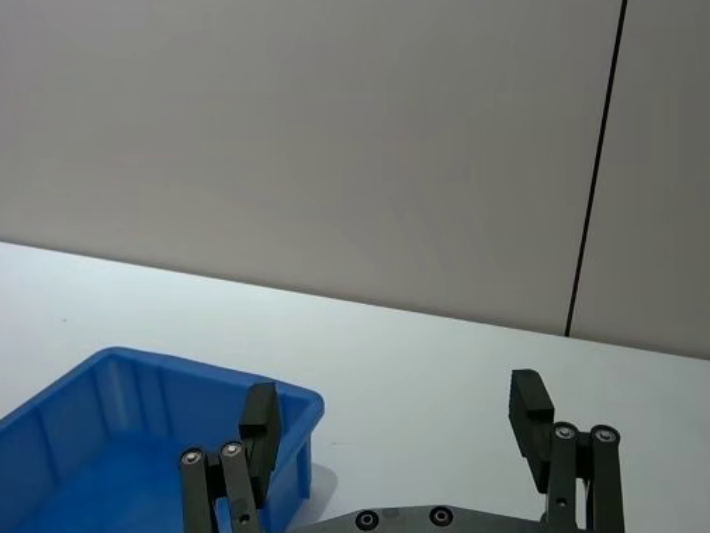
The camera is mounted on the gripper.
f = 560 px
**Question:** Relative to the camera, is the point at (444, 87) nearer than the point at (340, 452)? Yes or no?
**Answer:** No.

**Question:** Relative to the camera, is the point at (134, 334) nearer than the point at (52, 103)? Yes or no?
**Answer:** Yes.

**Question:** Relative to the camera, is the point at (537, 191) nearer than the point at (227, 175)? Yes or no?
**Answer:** Yes.

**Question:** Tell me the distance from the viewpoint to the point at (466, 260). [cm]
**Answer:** Approximately 57.4 cm.

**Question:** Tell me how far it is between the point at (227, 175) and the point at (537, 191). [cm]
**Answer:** It comes to 33.6 cm.

